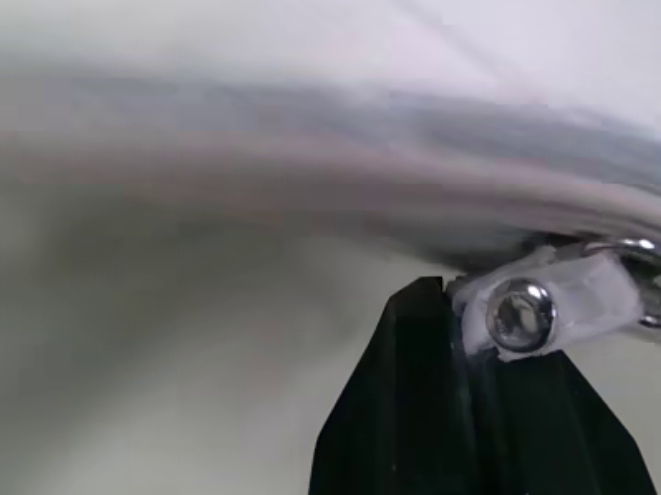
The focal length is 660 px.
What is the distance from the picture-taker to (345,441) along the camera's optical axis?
0.065 m

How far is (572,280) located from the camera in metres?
0.071

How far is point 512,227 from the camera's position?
0.255ft

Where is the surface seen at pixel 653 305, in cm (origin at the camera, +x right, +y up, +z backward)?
(3.7, -0.7, -7.2)

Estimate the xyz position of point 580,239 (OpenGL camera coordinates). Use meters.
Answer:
(0.029, 0.001, -0.075)

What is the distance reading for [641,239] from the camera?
0.238 ft

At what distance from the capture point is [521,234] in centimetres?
7.8

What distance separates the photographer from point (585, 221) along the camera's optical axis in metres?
0.074

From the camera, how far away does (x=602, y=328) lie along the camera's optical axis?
70 mm

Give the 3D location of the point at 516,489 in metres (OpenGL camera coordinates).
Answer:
(0.017, -0.023, -0.059)

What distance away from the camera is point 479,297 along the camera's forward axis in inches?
2.92

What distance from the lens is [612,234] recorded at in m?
0.074
